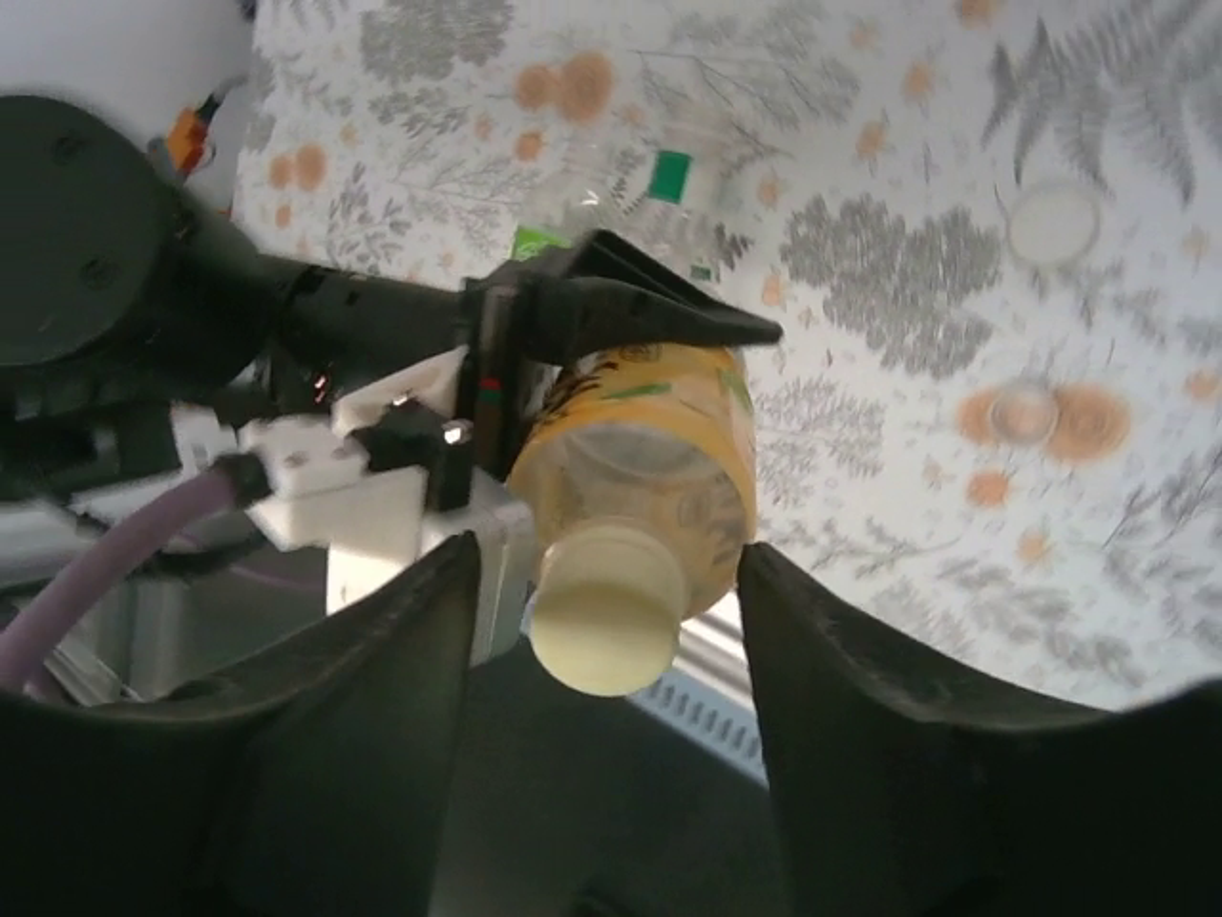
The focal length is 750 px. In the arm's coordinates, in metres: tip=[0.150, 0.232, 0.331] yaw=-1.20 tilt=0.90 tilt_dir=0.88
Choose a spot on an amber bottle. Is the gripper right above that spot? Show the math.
Amber bottle: pixel (640, 449)
Where the gripper would land: (605, 552)
Error right in the image: about -0.006 m (as if seen from straight overhead; perspective puts the point's pixel right of the landing spot)
Error up in the image: about 0.017 m
Image right, in the arm's axes = (cos(yaw), sin(yaw)) = (cos(-1.20), sin(-1.20)) = (0.362, -0.932)
Image up, in the arm's axes = (-sin(yaw), cos(yaw)) = (0.932, 0.362)
Move = error right * image right + error up * image up = -0.006 * (0.362, -0.932) + 0.017 * (0.932, 0.362) = (0.014, 0.012) m
New position = tip + move = (0.150, 0.232) + (0.014, 0.012) = (0.164, 0.244) m
Length of the move = sqrt(0.014^2 + 0.012^2) = 0.018 m
Lined up (within 0.02 m)? 0.018 < 0.02, so yes
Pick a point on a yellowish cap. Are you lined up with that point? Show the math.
Yellowish cap: pixel (604, 608)
Where the gripper would land: (605, 552)
Error right in the image: about 0.004 m
Error up in the image: about -0.009 m
Image right, in the arm's axes = (cos(yaw), sin(yaw)) = (cos(-1.20), sin(-1.20)) = (0.362, -0.932)
Image up, in the arm's axes = (-sin(yaw), cos(yaw)) = (0.932, 0.362)
Move = error right * image right + error up * image up = 0.004 * (0.362, -0.932) + (-0.009) * (0.932, 0.362) = (-0.007, -0.007) m
New position = tip + move = (0.150, 0.232) + (-0.007, -0.007) = (0.143, 0.225) m
Length of the move = sqrt((-0.007)^2 + (-0.007)^2) = 0.010 m
Lined up (within 0.02 m)? 0.010 < 0.02, so yes
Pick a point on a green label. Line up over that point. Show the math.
Green label: pixel (659, 182)
Where the gripper would land: (605, 552)
Error right in the image: about -0.134 m (as if seen from straight overhead; perspective puts the point's pixel right of the landing spot)
Error up in the image: about 0.142 m
Image right, in the arm's axes = (cos(yaw), sin(yaw)) = (cos(-1.20), sin(-1.20)) = (0.362, -0.932)
Image up, in the arm's axes = (-sin(yaw), cos(yaw)) = (0.932, 0.362)
Move = error right * image right + error up * image up = -0.134 * (0.362, -0.932) + 0.142 * (0.932, 0.362) = (0.084, 0.176) m
New position = tip + move = (0.150, 0.232) + (0.084, 0.176) = (0.234, 0.408) m
Length of the move = sqrt(0.084^2 + 0.176^2) = 0.195 m
Lined up before the move (within 0.02 m)? 0.195 >= 0.02, so no
